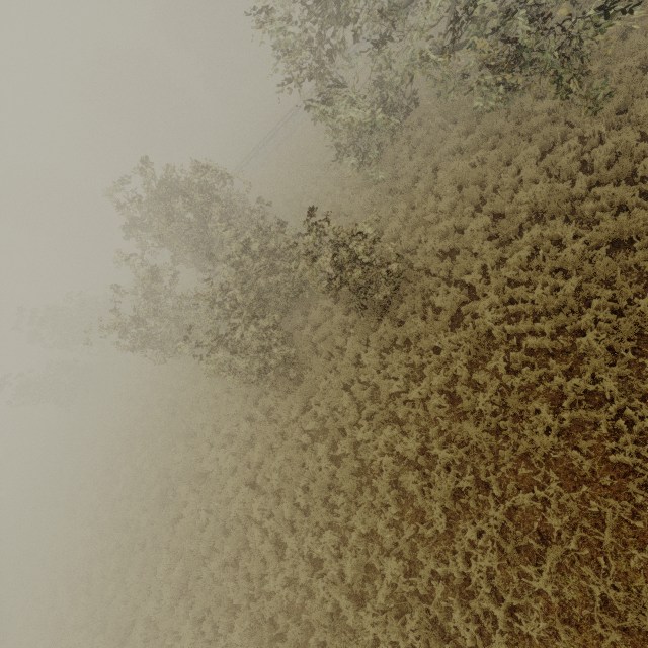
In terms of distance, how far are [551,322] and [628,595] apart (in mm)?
5040

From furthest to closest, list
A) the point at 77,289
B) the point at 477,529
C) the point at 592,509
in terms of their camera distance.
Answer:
the point at 77,289 > the point at 477,529 > the point at 592,509

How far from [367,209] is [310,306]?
5033 millimetres

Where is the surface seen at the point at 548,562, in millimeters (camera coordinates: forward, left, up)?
(5547, -3839, -4082)

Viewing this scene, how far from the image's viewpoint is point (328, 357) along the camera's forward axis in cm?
1195

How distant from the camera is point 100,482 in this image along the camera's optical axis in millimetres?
18172

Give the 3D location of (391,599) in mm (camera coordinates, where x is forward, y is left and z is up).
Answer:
(7008, -1456, -5968)

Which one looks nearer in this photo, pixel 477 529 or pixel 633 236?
pixel 477 529

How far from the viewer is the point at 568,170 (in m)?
9.23

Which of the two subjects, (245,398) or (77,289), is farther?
(77,289)

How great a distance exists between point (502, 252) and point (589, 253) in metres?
2.14

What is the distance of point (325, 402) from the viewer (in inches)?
427

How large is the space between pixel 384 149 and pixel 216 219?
955 cm

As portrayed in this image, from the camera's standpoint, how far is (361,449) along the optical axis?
9172mm

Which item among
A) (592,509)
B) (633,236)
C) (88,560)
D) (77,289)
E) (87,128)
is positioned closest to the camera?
(592,509)

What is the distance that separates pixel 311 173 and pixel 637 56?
15.1 meters

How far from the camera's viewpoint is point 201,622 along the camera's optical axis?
32.7ft

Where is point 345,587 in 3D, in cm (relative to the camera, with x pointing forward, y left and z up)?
(757, -51, -617)

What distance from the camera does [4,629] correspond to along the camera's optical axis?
16828 mm

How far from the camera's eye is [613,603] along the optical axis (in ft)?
17.0

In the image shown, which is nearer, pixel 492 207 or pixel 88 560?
pixel 492 207
